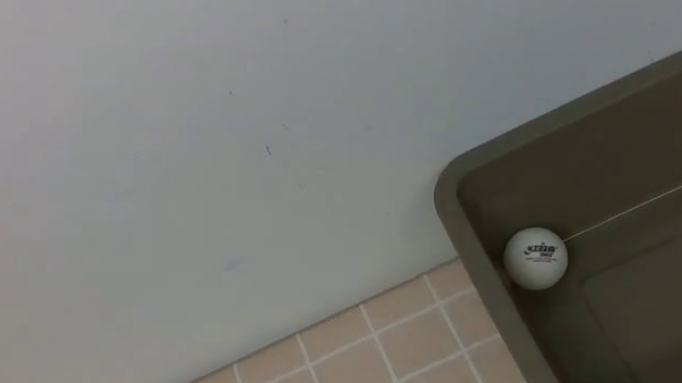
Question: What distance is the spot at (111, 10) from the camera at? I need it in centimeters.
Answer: 45.0 cm

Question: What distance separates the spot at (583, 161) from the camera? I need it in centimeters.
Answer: 61.5 cm

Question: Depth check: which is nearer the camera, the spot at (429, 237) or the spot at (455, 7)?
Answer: The spot at (455, 7)

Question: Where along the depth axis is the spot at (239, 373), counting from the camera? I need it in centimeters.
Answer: 66.1 cm

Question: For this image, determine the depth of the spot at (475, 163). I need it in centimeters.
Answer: 59.6 cm

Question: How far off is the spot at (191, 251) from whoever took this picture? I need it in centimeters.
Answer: 58.3 cm

